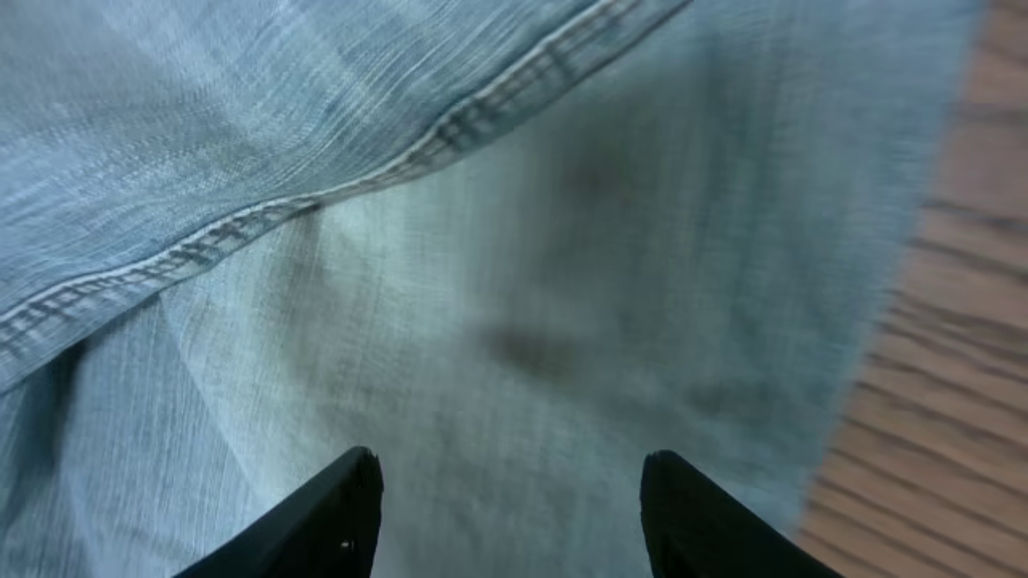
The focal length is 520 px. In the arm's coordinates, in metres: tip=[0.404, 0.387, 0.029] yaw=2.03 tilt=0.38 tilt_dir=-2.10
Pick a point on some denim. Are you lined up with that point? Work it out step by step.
Denim: at (587, 302)
Where the gripper would land: (540, 411)
Error right in the image ≈ 0.012 m
Error up in the image ≈ 0.028 m
Image right, in the arm's axes = (cos(yaw), sin(yaw)) = (cos(2.03), sin(2.03)) = (-0.443, 0.896)
Image up, in the arm's axes = (-sin(yaw), cos(yaw)) = (-0.896, -0.443)
Move = error right × image right + error up × image up = 0.012 × (-0.443, 0.896) + 0.028 × (-0.896, -0.443) = (-0.030, -0.002) m
Target = tip + move = (0.404, 0.387) + (-0.030, -0.002) = (0.374, 0.385) m
Length of the move = √((-0.030)² + (-0.002)²) = 0.030 m
Lined up (within 0.02 m)? 0.030 ≥ 0.02, so no
